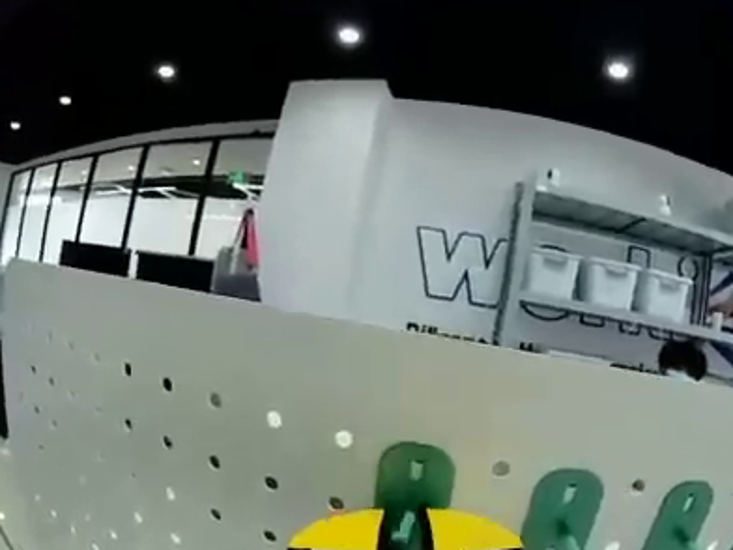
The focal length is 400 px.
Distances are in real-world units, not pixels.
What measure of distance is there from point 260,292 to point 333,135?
3.724 ft

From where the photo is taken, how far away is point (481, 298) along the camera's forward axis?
2.445 metres

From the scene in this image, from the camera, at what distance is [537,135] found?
2.463 m

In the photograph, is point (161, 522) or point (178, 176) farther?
point (178, 176)

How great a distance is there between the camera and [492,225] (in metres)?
2.470

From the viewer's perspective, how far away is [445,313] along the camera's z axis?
98.11 inches

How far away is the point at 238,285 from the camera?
2431 millimetres

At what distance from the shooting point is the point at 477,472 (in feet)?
0.358

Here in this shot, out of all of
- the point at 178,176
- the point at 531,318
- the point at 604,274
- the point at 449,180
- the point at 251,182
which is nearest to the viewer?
the point at 604,274

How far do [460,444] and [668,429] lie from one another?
0.234 ft

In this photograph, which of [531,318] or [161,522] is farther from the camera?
[531,318]

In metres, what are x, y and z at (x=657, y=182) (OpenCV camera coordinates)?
(2.047, -0.749, 2.233)

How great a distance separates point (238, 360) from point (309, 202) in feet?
8.048

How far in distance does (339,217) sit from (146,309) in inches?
92.28

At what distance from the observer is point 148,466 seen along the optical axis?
0.144 meters

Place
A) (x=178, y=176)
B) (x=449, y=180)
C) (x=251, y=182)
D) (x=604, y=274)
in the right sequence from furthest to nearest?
(x=178, y=176), (x=251, y=182), (x=449, y=180), (x=604, y=274)

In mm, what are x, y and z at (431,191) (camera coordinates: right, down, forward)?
(421, -563, 2586)

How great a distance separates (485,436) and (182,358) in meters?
0.114

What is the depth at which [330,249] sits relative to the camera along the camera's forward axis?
2.453 metres

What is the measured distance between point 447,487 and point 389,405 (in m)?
0.033

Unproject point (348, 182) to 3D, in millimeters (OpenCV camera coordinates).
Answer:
(-118, -589, 2467)

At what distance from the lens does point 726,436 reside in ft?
0.282

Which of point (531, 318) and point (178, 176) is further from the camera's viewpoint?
point (178, 176)
